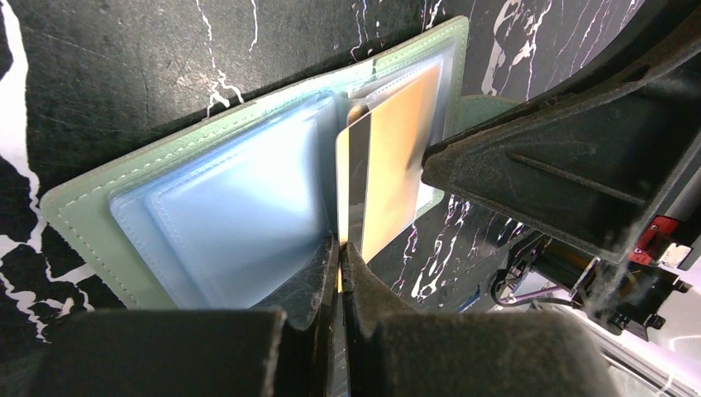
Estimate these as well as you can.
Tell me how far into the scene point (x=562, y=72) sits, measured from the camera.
Around 25.5 cm.
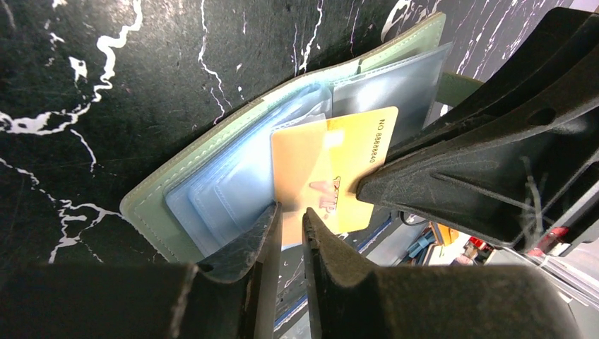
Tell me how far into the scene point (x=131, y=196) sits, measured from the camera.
Around 9.0 cm.
